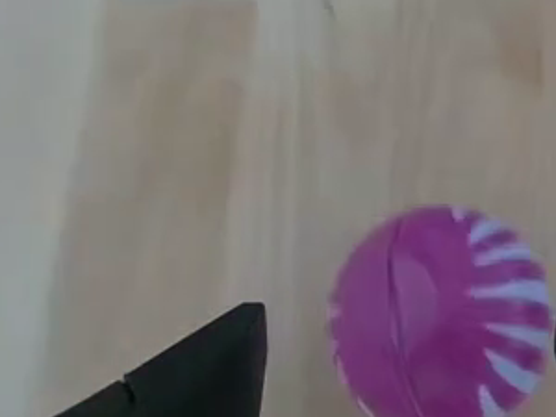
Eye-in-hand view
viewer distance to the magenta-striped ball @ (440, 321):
4.9 inches
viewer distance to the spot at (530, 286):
4.9 inches
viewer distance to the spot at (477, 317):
4.8 inches
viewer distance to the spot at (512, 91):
7.2 inches
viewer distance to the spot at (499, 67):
7.3 inches
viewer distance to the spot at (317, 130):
7.3 inches
